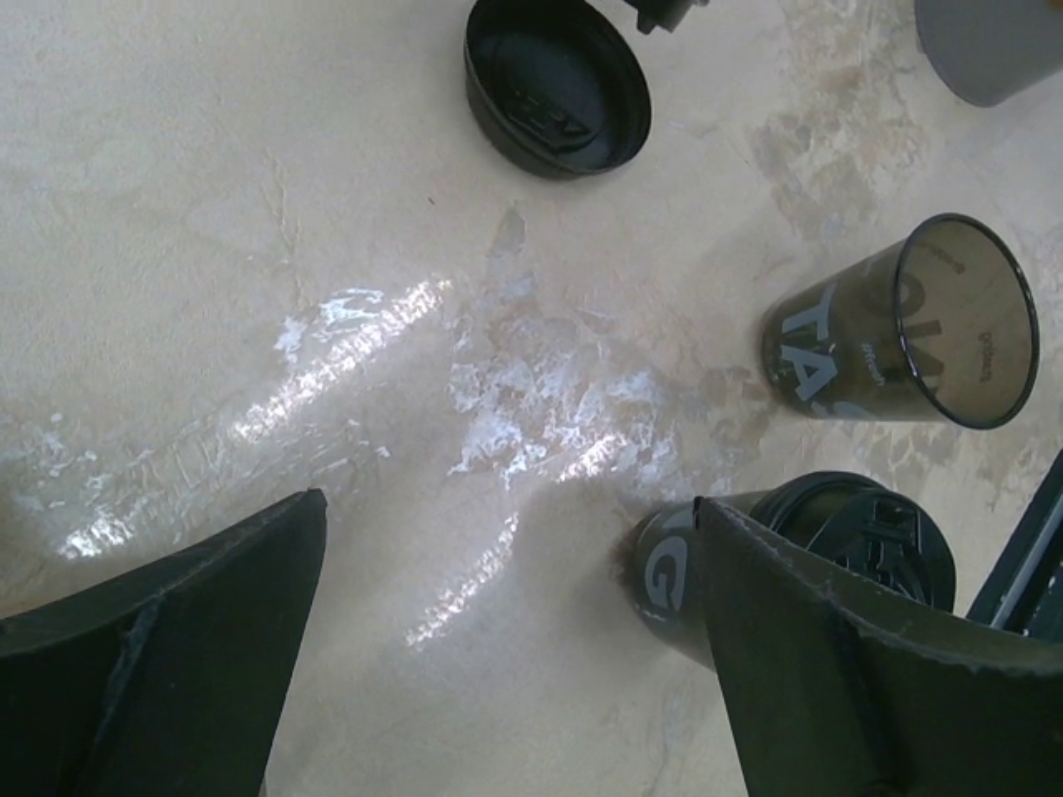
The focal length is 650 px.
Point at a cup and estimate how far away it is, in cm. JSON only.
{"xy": [920, 332], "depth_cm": 31.5}
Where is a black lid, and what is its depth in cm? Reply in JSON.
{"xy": [558, 92], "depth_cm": 29.3}
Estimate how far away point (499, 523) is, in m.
0.268
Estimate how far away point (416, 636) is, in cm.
24.9
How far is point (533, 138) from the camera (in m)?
0.281
